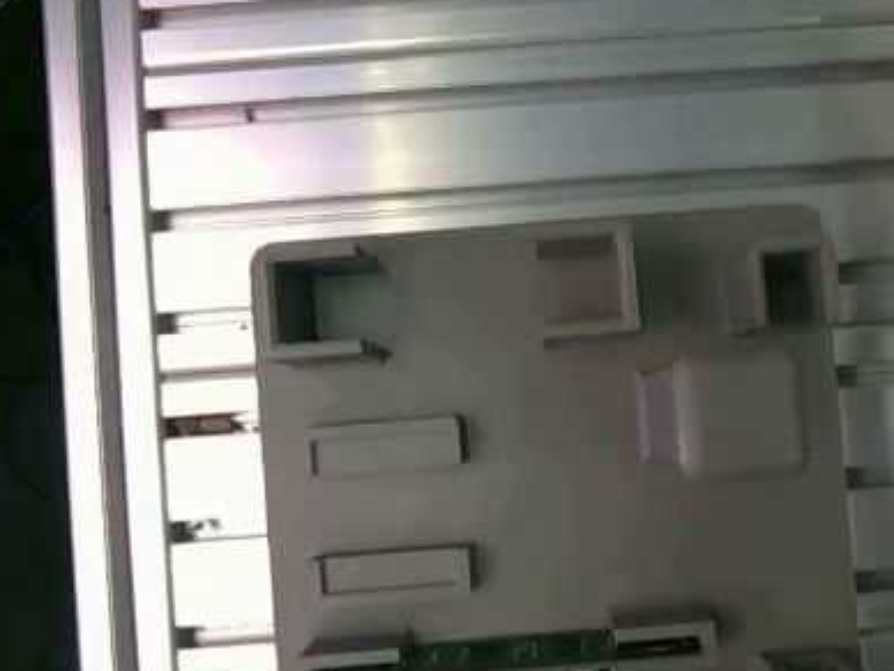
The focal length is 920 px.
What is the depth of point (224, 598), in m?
0.346
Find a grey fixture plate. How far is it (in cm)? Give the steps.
Pixel: (563, 492)
Edges: (268, 522), (845, 483)
Apparent span = sqrt((845 - 268)**2 + (522 - 483)**2) = 578 px
Real span ~ 21.7 cm
Distance = focal length * real span / apparent span = 920 * 21.7 / 578 = 34.5 cm
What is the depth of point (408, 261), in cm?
34.5
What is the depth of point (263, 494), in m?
0.347
